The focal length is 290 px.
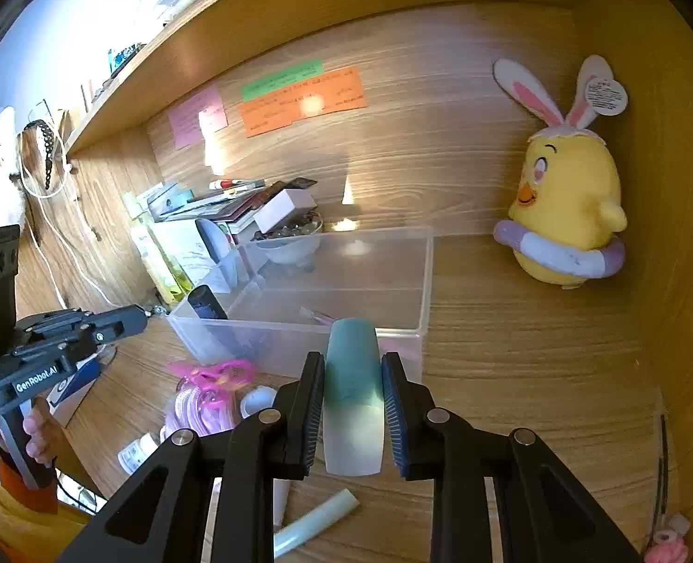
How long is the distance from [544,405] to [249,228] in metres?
0.43

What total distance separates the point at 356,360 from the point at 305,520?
126 millimetres

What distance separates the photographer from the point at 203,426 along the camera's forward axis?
0.676 feet

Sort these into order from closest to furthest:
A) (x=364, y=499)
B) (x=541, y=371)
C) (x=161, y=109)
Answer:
(x=364, y=499)
(x=541, y=371)
(x=161, y=109)

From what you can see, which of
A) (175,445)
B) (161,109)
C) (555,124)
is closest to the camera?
(175,445)

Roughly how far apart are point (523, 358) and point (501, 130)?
285 mm

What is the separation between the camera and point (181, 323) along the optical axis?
256 mm

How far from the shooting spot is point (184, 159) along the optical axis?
18.71 inches

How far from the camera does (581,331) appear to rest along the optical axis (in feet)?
0.69

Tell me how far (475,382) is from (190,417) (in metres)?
0.25

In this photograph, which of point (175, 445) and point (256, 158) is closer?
point (175, 445)

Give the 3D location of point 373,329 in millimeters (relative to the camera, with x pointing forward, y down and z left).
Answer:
(134, 23, -13)

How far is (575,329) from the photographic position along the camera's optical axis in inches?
8.43

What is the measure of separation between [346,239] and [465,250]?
0.561 ft

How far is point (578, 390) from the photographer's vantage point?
16.6cm

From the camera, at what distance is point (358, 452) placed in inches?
3.70

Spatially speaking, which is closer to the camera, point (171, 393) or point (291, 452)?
point (291, 452)

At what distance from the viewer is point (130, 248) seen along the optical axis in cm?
45.3

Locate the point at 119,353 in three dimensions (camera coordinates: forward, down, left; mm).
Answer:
(363, 118, 384)

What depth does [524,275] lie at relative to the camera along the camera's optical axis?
0.30 metres

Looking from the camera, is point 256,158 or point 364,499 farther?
point 256,158

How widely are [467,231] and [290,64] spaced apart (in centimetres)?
36.6

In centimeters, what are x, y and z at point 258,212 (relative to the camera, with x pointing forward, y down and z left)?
(40.9, -10.4, 13.2)
